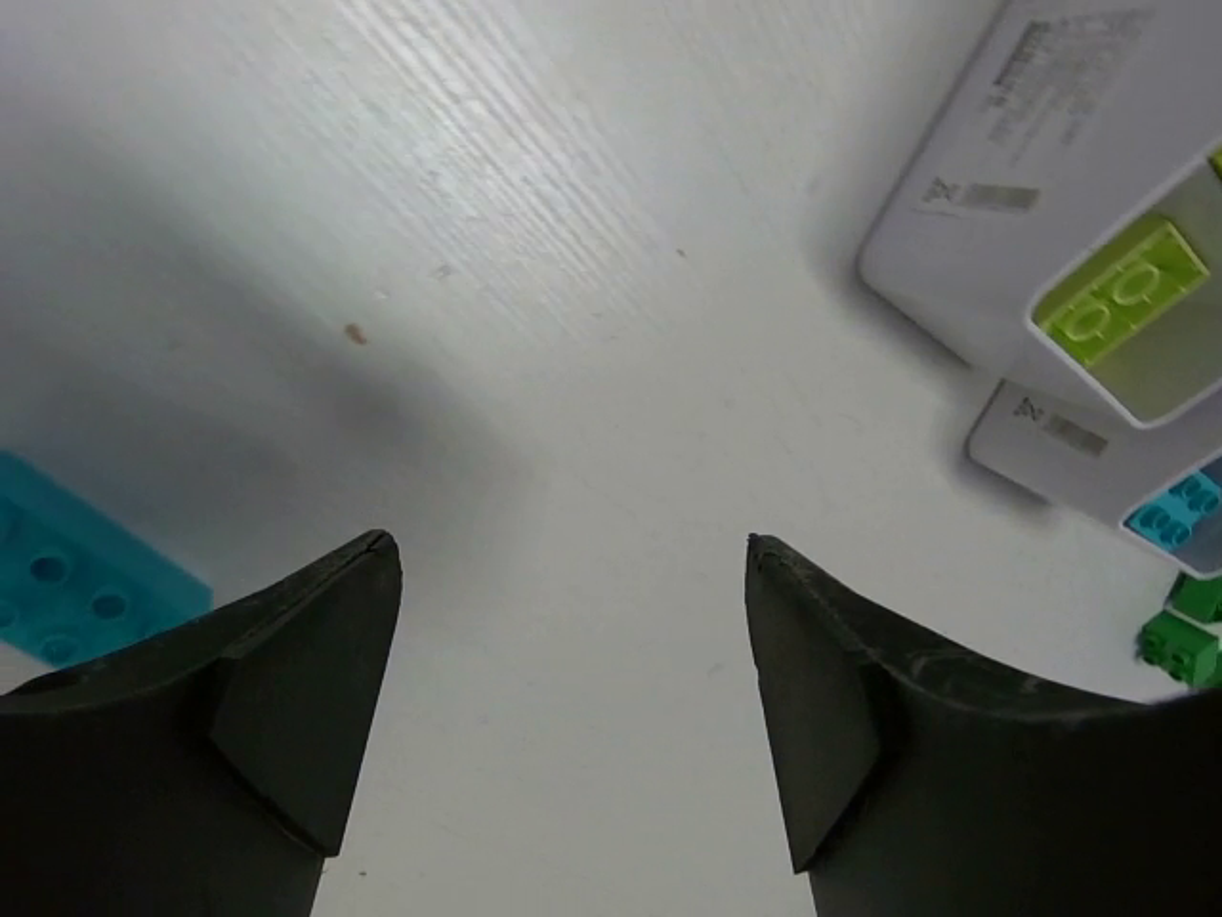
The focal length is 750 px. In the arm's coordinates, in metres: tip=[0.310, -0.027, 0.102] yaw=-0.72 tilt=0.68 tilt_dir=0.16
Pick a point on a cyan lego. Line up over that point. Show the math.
Cyan lego: at (86, 591)
Where the gripper would land: (445, 422)
Error right in the image ~ -0.096 m
Error up in the image ~ -0.023 m
Image right, in the arm's axes = (cos(yaw), sin(yaw)) = (cos(-0.72), sin(-0.72)) = (0.752, -0.659)
Image up, in the arm's axes = (-sin(yaw), cos(yaw)) = (0.659, 0.752)
Move = error right * image right + error up * image up = -0.096 * (0.752, -0.659) + (-0.023) * (0.659, 0.752) = (-0.087, 0.046) m
Target = tip + move = (0.310, -0.027) + (-0.087, 0.046) = (0.223, 0.019) m
Distance to move = sqrt((-0.087)**2 + 0.046**2) = 0.098 m
Already lined up (within 0.02 m)? 0.098 >= 0.02, so no
